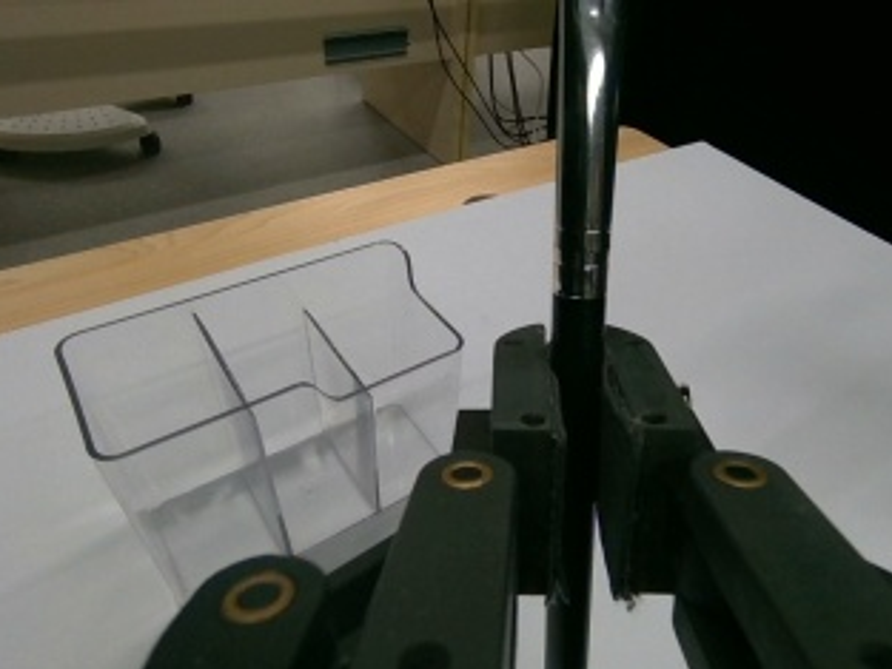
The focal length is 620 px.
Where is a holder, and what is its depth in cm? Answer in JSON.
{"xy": [255, 414], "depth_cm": 19.6}
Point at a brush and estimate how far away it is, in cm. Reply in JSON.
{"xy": [579, 214], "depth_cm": 8.9}
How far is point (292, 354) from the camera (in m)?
0.26
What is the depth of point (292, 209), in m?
0.50
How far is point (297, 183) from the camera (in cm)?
167.9
